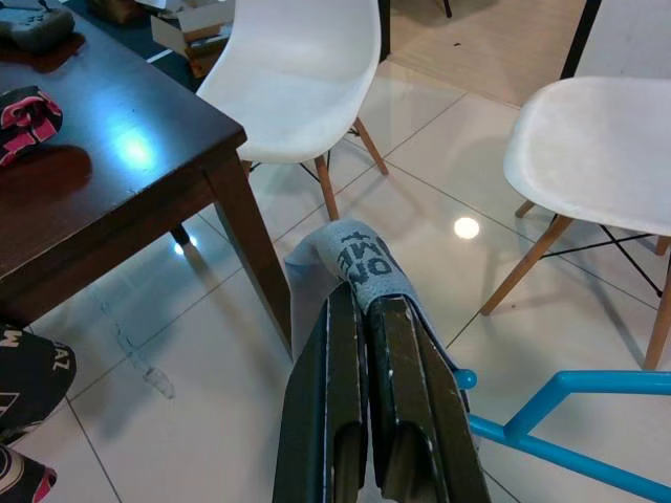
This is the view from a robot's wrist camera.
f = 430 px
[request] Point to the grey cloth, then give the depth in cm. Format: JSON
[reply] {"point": [356, 262], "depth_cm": 9.9}
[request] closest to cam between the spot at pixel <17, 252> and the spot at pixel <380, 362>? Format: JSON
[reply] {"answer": "spot at pixel <380, 362>"}
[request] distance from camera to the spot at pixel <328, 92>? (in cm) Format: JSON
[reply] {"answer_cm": 96.4}
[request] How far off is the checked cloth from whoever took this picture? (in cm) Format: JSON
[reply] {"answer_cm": null}
